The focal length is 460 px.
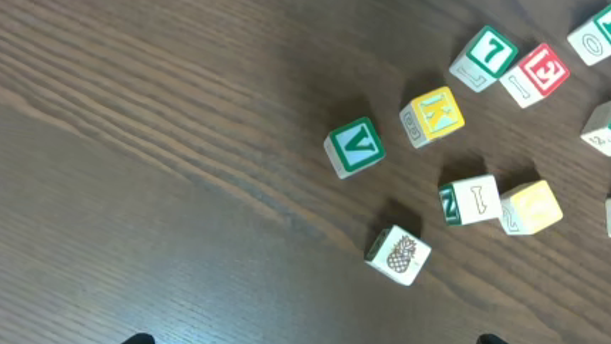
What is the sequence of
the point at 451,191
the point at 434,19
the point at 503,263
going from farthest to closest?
the point at 434,19, the point at 503,263, the point at 451,191

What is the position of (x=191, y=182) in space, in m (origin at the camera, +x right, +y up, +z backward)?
(-0.080, -0.008, -0.327)

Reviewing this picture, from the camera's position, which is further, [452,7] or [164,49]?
[452,7]

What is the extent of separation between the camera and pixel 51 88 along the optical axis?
329 millimetres

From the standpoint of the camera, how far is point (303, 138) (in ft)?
1.11

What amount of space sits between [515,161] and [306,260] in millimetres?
176

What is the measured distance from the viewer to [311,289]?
322 mm

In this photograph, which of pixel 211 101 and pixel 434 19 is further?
pixel 434 19

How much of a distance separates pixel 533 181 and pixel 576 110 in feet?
0.22

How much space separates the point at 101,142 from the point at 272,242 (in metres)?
0.14

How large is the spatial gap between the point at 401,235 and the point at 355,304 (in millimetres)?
63

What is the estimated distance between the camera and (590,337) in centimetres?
33.4

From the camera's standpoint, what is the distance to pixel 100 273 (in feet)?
1.02

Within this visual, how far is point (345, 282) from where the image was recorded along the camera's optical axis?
0.33m

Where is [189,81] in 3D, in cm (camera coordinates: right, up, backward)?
(-8.3, 6.5, -33.8)

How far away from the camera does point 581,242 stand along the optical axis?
0.34 metres

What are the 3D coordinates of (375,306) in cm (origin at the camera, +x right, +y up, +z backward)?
(5.0, -9.6, -32.4)

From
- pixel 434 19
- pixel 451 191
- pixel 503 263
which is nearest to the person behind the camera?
pixel 451 191

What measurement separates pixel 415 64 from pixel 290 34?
0.318ft

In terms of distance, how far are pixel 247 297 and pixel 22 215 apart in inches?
6.46

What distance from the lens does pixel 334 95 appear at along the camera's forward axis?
0.34m

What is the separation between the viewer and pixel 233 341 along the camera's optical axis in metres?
0.31
